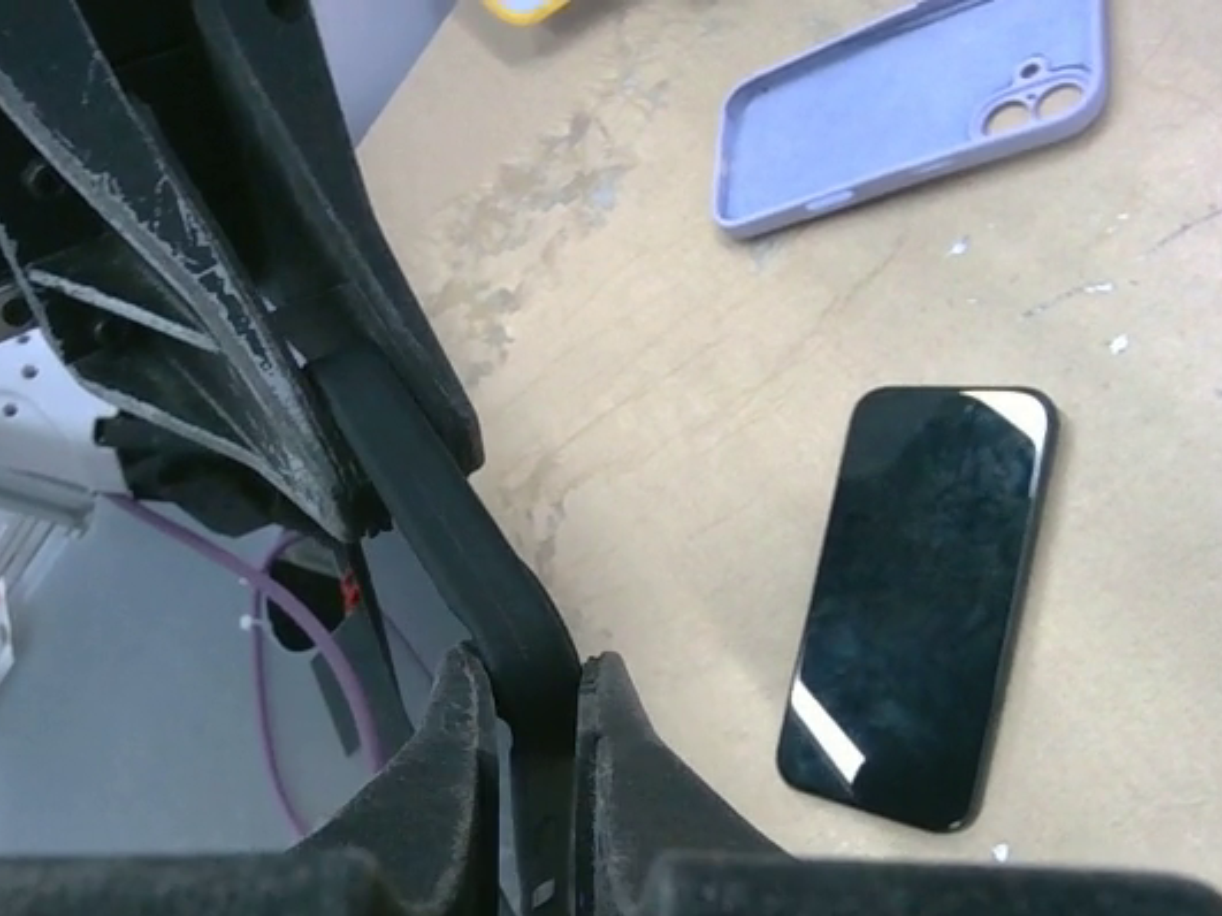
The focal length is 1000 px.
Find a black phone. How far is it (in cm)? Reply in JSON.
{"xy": [944, 466], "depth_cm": 33.4}
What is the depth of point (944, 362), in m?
0.35
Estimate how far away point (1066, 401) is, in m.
0.32
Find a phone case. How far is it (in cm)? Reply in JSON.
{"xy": [963, 81], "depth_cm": 37.0}
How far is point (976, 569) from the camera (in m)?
0.32
